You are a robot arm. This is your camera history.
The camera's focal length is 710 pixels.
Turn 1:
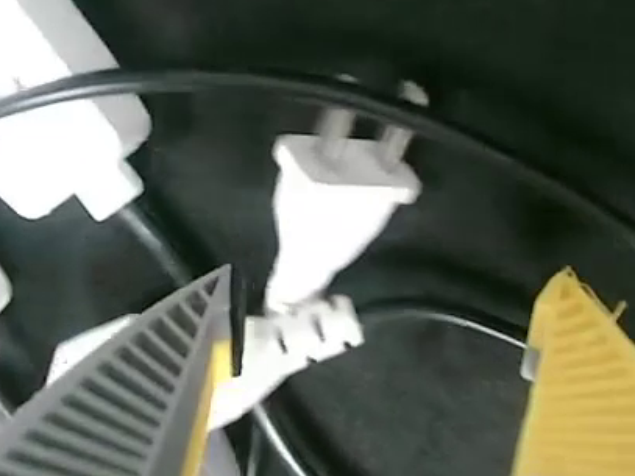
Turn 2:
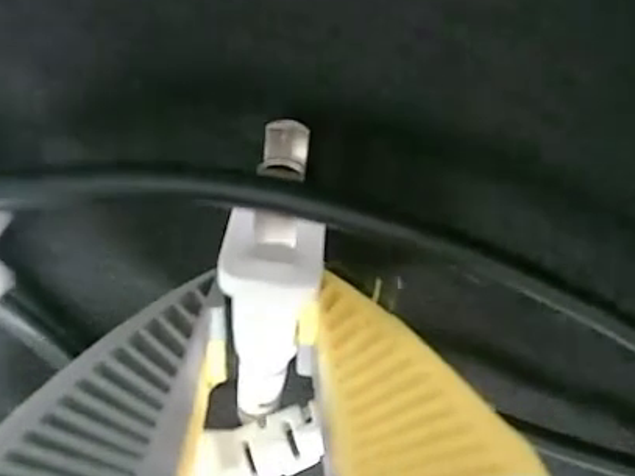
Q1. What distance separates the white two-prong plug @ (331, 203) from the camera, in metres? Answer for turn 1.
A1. about 0.121 metres

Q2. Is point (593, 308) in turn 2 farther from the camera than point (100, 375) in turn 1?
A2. yes

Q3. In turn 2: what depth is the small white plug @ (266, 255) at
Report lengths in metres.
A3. about 0.103 metres

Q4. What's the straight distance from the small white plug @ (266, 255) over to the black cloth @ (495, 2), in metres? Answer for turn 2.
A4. about 0.048 metres

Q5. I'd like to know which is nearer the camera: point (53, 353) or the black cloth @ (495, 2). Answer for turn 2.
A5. the black cloth @ (495, 2)

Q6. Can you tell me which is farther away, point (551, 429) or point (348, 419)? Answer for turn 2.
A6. point (551, 429)

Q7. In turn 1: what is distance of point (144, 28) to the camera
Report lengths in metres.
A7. about 0.130 metres

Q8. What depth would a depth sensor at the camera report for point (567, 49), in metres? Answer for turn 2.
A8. about 0.103 metres

